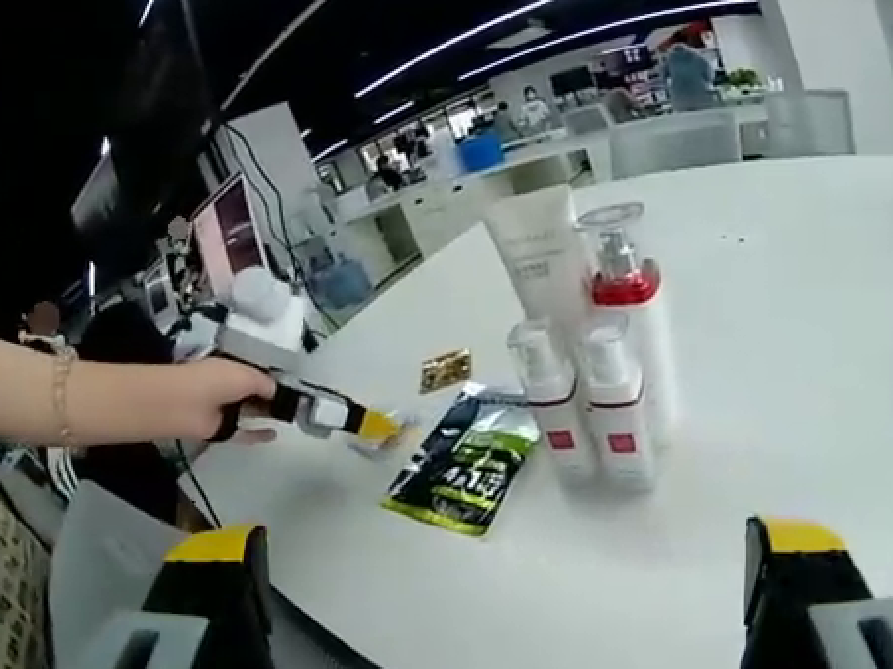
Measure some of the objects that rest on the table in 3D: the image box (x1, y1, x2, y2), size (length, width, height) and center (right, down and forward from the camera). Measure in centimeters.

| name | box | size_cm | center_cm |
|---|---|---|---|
| white red pump bottle | [582, 315, 657, 491] | [3.3, 2.7, 11.8] | [9.7, 5.3, 21.5] |

